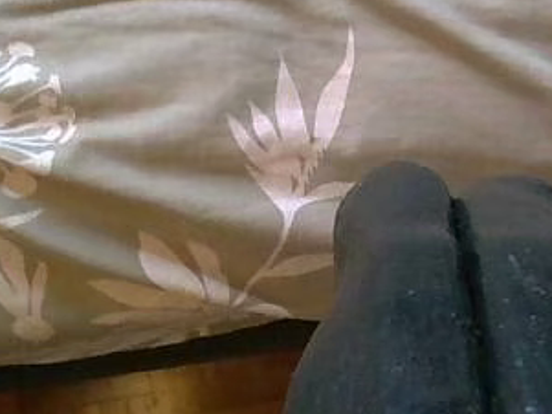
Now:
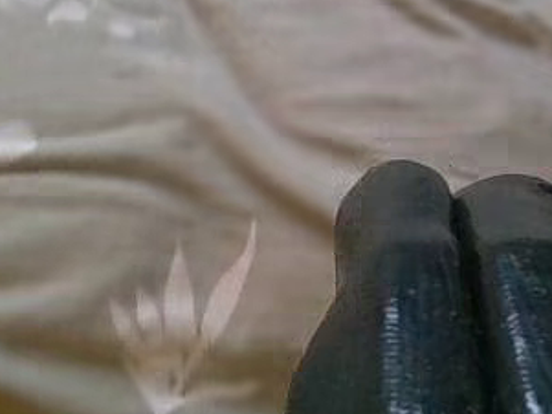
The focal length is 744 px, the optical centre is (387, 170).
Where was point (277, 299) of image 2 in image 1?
[382, 103]
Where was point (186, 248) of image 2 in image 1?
[288, 61]
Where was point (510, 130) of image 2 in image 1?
out of view
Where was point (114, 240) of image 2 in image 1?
[221, 59]
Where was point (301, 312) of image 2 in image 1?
[406, 114]
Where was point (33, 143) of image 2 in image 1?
out of view
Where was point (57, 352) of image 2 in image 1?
[189, 166]
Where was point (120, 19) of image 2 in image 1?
out of view
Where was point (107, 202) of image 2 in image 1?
[208, 22]
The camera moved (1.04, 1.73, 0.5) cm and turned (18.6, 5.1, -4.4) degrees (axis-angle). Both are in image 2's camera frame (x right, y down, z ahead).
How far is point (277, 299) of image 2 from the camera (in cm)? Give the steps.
In image 1: (382, 103)
Lens distortion: small
Corrected for the turn = (382, 103) rotated by (-18.6, -5.1, 4.4) degrees = (310, 345)
Disparity in y = 345 − 299 = 46 px
Pixels from centre = 345 − 170 = 175 px
Depth = (focal length × move down − pixels from centre × move ahead) ÷ disparity = (744 × 1.73 − 175 × 0.5) ÷ 46 = (1287.12 − 87.5) ÷ 46 = 1199.62 ÷ 46 = 26.1 cm
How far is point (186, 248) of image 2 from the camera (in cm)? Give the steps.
In image 1: (288, 61)
Lens distortion: small
Corrected for the turn = (288, 61) rotated by (-18.6, -5.1, 4.4) degrees = (218, 295)
Disparity in y = 295 − 248 = 47 px
Pixels from centre = 295 − 170 = 125 px
Depth = (focal length × move down − pixels from centre × move ahead) ÷ disparity = (744 × 1.73 − 125 × 0.5) ÷ 47 = (1287.12 − 62.5) ÷ 47 = 1224.62 ÷ 47 = 26.1 cm
